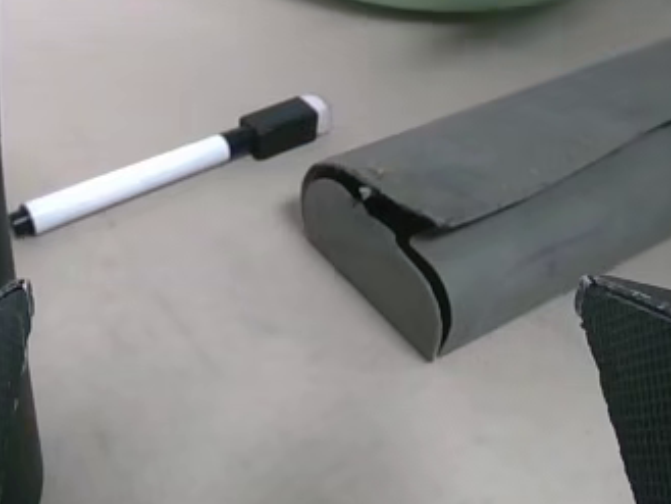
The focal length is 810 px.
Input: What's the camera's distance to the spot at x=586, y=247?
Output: 19.7 cm
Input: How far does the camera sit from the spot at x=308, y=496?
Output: 15.1 cm
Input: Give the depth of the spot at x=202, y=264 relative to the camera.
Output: 19.9 cm
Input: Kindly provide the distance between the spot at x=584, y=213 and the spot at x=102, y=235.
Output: 11.8 cm
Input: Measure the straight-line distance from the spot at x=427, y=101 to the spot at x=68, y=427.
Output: 16.8 cm
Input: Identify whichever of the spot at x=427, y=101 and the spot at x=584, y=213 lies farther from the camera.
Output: The spot at x=427, y=101
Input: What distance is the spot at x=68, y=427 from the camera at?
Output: 15.5 cm
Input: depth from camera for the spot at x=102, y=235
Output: 20.2 cm
